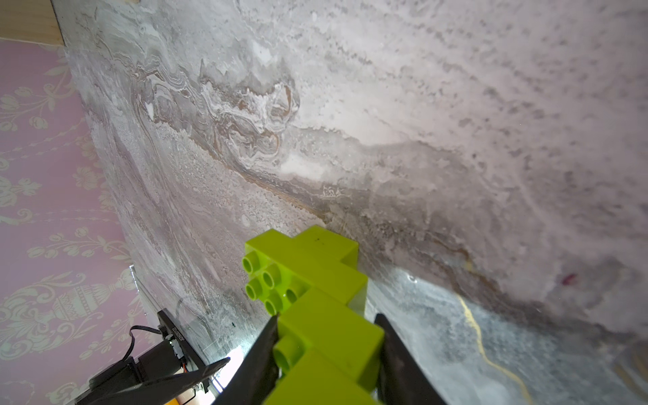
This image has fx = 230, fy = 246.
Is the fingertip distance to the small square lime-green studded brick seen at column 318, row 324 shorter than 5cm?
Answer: yes
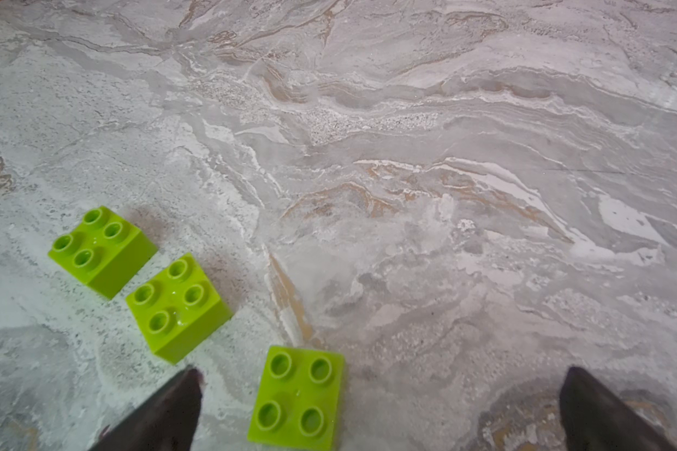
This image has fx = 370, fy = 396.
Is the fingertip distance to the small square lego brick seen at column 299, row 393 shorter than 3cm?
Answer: no
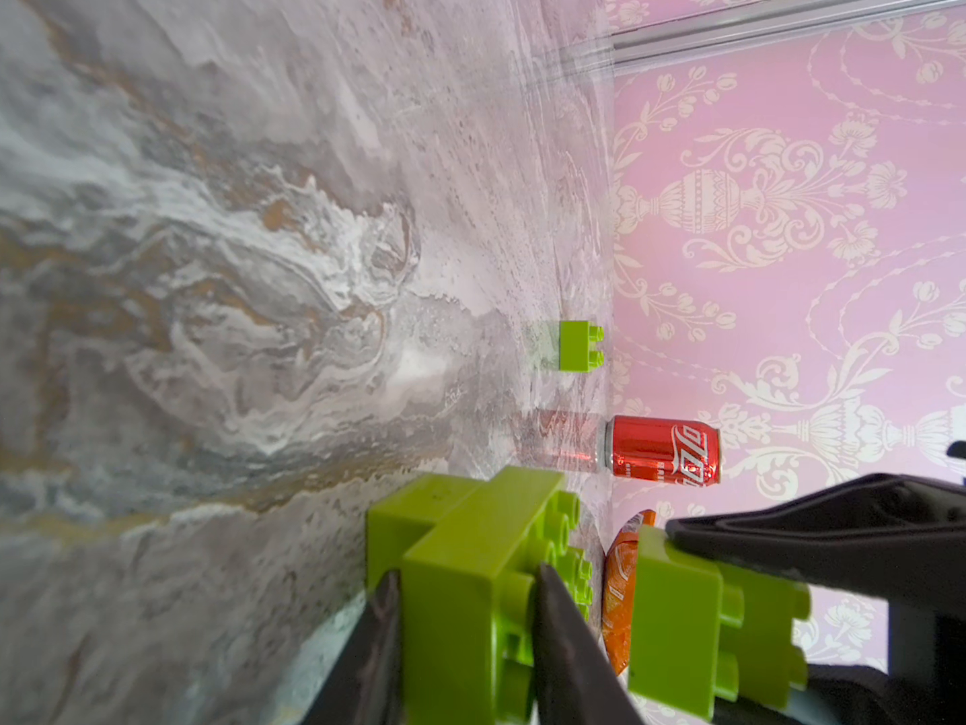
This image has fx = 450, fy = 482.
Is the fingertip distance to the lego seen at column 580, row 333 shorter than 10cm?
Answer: no
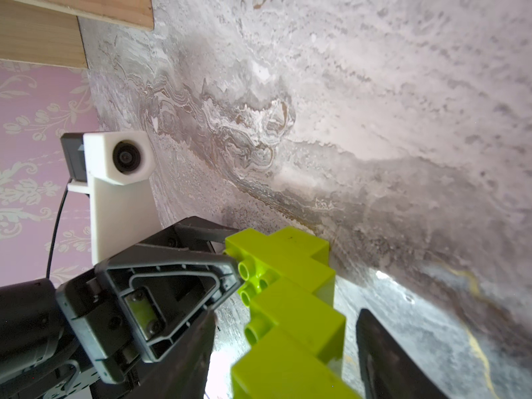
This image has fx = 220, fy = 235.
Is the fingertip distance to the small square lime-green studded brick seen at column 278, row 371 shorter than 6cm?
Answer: yes
